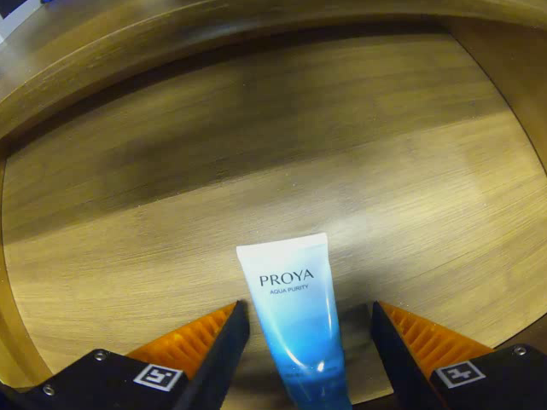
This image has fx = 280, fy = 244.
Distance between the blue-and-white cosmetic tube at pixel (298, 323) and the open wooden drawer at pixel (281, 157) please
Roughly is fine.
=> ~4 inches
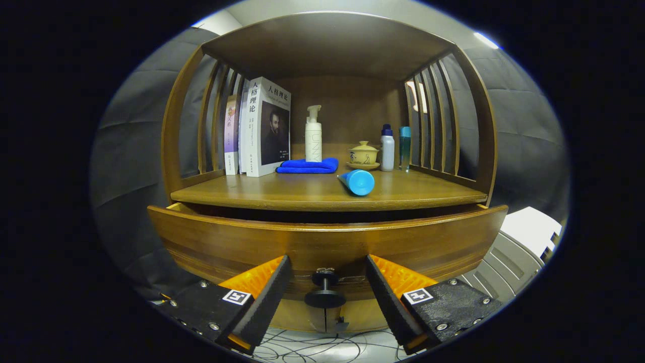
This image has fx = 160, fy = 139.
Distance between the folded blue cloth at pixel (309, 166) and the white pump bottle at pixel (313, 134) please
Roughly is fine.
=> ~4 inches
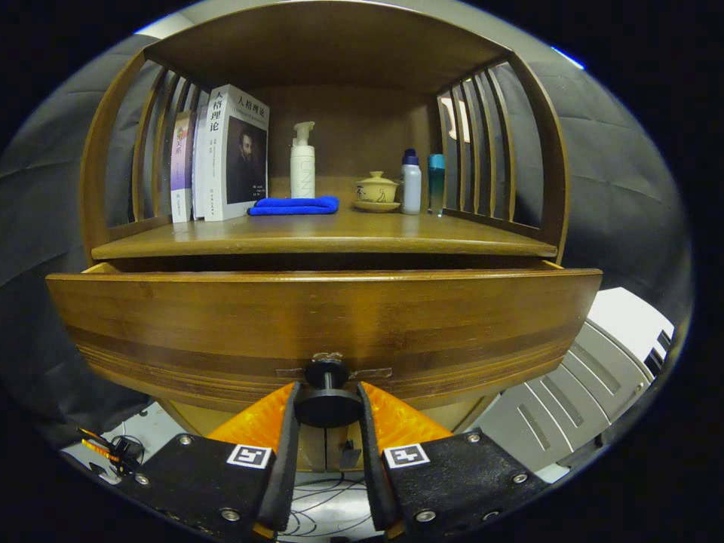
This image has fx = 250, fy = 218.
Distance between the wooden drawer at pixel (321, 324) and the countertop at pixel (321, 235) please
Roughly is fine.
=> ~3 inches
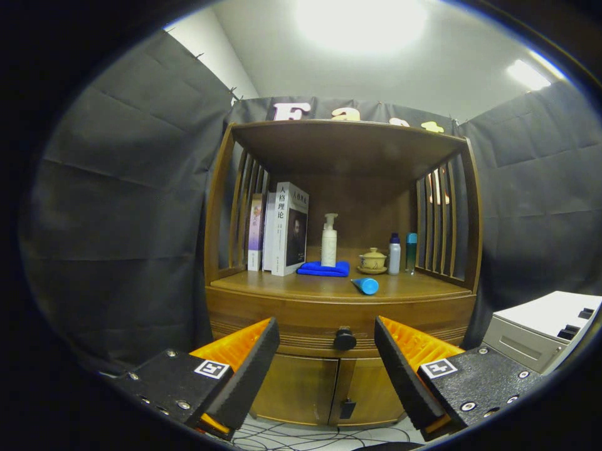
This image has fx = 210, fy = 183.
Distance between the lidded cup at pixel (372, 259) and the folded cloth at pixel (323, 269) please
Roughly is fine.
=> ~6 inches
